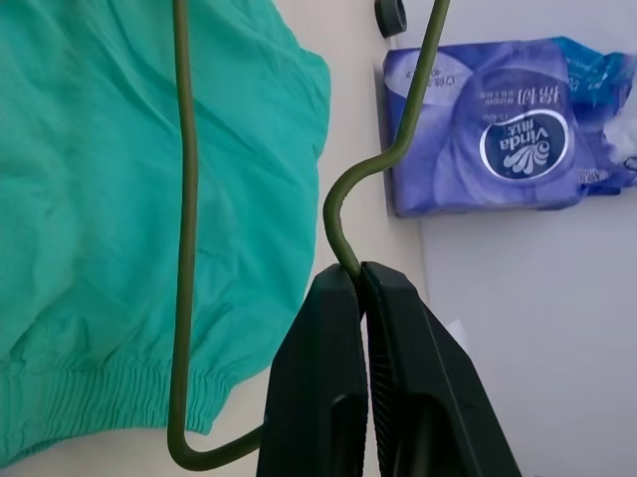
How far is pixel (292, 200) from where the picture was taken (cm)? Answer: Approx. 29 centimetres
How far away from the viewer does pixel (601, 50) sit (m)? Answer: Approx. 0.60 metres
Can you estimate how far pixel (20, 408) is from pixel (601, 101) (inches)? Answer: Approx. 29 inches
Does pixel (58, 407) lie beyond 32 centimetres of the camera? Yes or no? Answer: No
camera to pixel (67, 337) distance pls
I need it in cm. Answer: Approx. 14 centimetres
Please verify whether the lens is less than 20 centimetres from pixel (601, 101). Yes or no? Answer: No
